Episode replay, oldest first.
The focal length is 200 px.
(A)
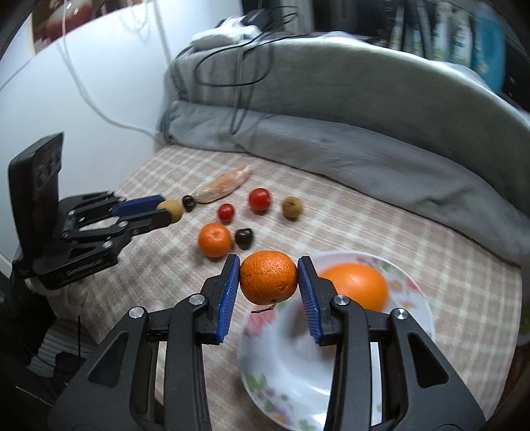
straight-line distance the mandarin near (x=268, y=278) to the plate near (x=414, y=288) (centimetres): 15
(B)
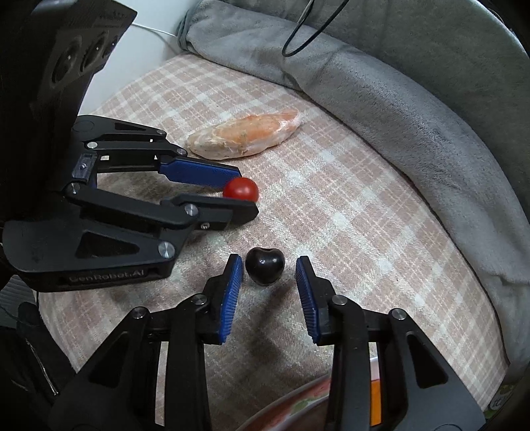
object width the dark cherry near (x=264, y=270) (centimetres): 2
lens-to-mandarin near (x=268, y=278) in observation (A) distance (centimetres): 11
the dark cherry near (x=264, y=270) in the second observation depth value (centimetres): 12
